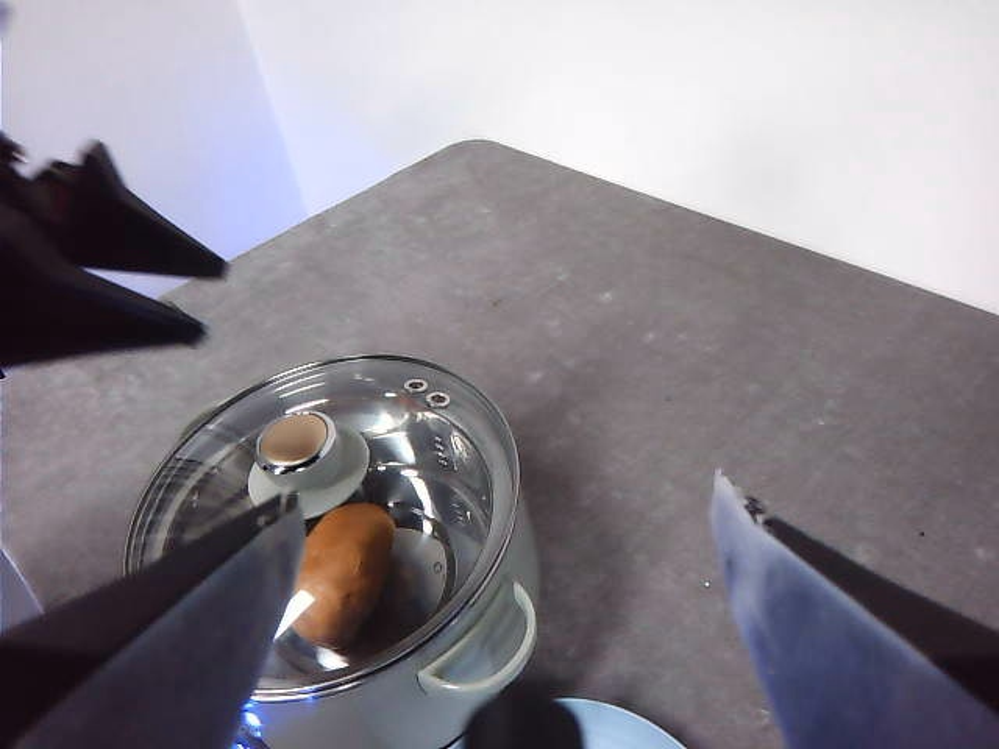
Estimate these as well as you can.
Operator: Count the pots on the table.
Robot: One pot.
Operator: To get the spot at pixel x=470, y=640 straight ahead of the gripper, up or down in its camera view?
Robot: Camera frame says down.
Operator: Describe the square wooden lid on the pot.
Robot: The pot's lid is actually round and made of clear glass with a metal rim.
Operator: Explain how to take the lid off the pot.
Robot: Grip the knob on top of the lid firmly and lift it straight up, taking care not to knock the glass.
